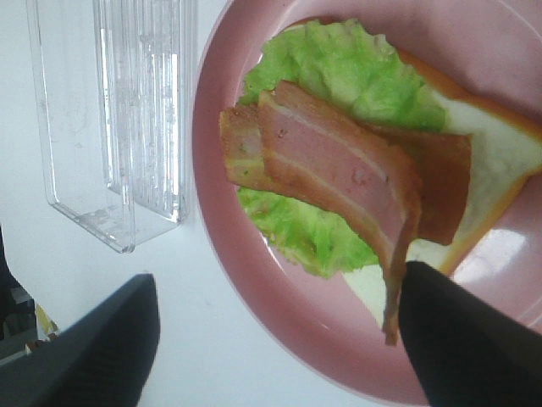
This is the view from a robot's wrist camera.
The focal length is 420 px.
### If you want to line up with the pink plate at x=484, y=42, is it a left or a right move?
Going by the photo, right.

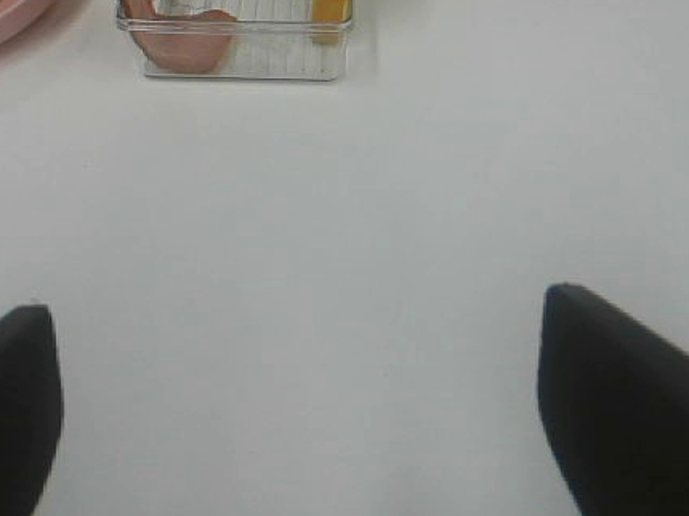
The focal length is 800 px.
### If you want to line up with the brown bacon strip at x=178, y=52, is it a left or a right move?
Going by the photo, left.

